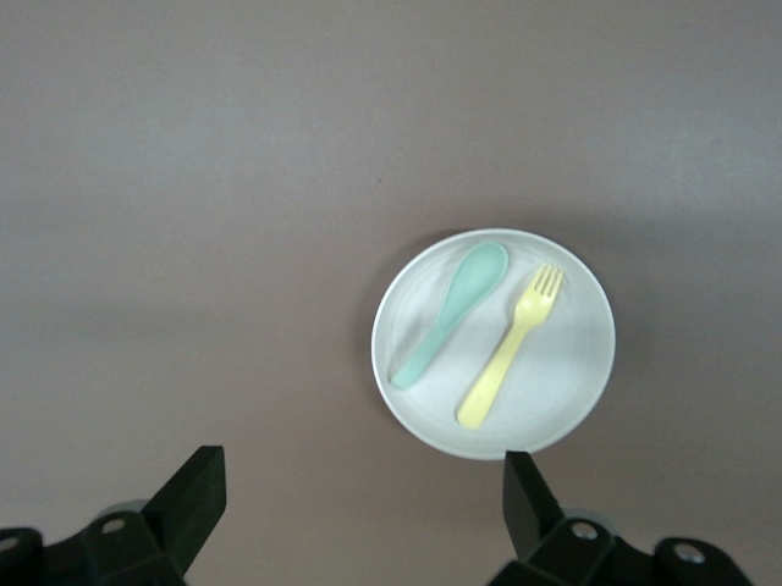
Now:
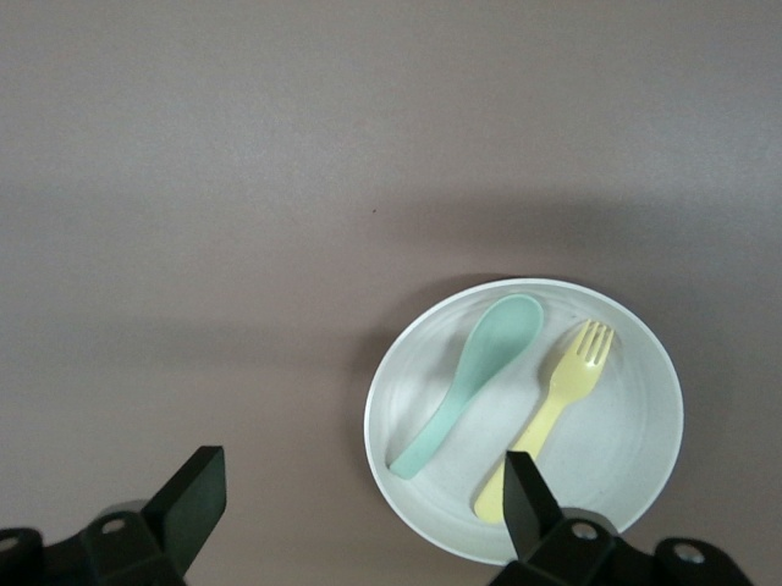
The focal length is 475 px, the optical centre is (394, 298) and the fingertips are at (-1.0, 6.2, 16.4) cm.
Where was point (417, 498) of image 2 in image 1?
[412, 408]
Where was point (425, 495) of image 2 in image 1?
[418, 405]
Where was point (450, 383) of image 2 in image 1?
[437, 314]
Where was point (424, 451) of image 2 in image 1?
[417, 366]
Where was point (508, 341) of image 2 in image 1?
[482, 280]
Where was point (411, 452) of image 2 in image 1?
[407, 369]
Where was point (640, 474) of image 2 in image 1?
[585, 385]
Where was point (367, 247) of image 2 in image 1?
[373, 207]
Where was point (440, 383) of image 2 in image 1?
[430, 313]
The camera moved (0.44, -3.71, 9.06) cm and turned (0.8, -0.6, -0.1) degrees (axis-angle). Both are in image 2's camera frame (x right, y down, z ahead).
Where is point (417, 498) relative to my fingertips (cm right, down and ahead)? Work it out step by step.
Match in image 1: (412, 408)
Lens distortion: small
Without the rotation = (412, 408) rotated by (-0.8, 0.6, 0.1) degrees = (417, 415)
Shift in y = 415 - 498 = -83 px
Pixels from centre = 415 - 298 = 117 px
Depth = (focal length * move down - pixels from centre * move ahead) / shift = (475 * (-3.71) - 117 * 9.06) / (-83) = (-1762.25 - 1060.02) / (-83) = -2822.27 / (-83) = 34.0 cm
Right of the camera = (x - centre x) * depth / focal length = (417 - 394) * 34.0 / 475 = 1.6 cm
Down from the camera = (y - centre y) * depth / focal length = (498 - 298) * 34.0 / 475 = 14.3 cm
Offset = (right, down, depth) - fingertips = (1.6, 14.3, 34.0) - (-1.0, 6.2, 16.4) = (2.6, 8.1, 17.6) cm
Between the fingers? no
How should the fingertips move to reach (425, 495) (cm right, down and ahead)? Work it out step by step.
Match in image 1: (418, 405)
Lens distortion: small
Without the rotation = (418, 405) rotated by (-0.8, 0.6, 0.1) degrees = (423, 412)
Shift in y = 412 - 495 = -83 px
Pixels from centre = 412 - 298 = 114 px
Depth = (focal length * move down - pixels from centre * move ahead) / shift = (475 * (-3.71) - 114 * 9.06) / (-83) = (-1762.25 - 1032.84) / (-83) = -2795.09 / (-83) = 33.7 cm
Right of the camera = (x - centre x) * depth / focal length = (425 - 394) * 33.7 / 475 = 2.2 cm
Down from the camera = (y - centre y) * depth / focal length = (495 - 298) * 33.7 / 475 = 14.0 cm
Offset = (right, down, depth) - fingertips = (2.2, 14.0, 33.7) - (-1.0, 6.2, 16.4) = (3.2, 7.8, 17.3) cm
Between the fingers? no
